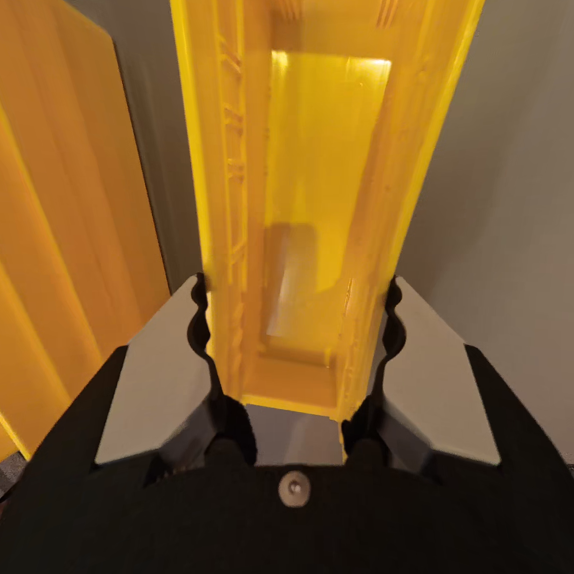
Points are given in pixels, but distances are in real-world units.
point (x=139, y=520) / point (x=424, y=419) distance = 0.061 metres
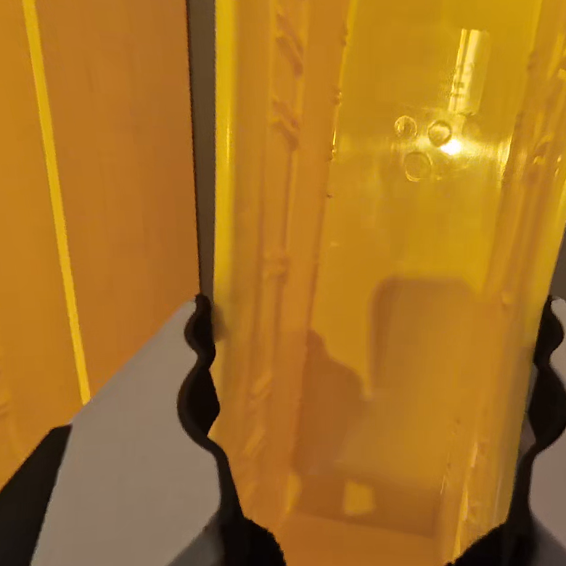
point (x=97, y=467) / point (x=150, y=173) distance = 0.166 metres
